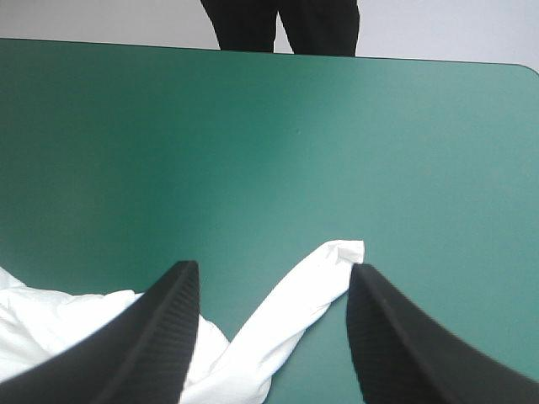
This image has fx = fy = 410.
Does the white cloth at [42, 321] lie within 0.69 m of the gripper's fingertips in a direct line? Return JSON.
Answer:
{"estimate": true}
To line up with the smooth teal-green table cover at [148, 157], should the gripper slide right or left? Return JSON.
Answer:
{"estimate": "left"}
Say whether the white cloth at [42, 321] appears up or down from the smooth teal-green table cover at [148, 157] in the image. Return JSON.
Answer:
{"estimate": "down"}
